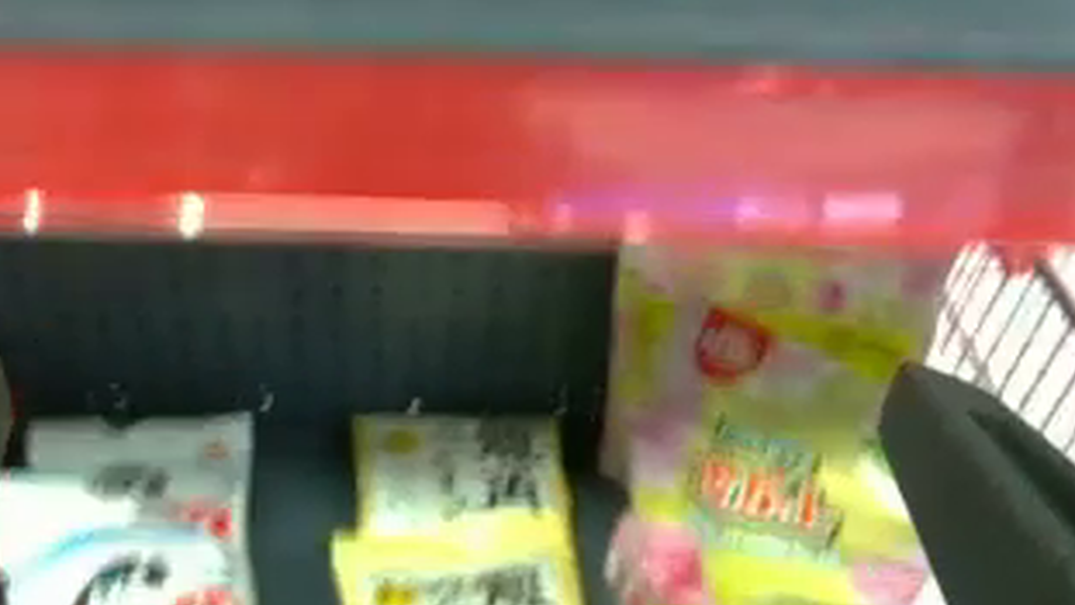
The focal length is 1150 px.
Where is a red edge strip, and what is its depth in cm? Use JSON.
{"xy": [298, 133], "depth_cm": 23.8}
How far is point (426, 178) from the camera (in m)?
0.24
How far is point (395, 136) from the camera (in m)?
0.24
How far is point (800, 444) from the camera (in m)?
0.46
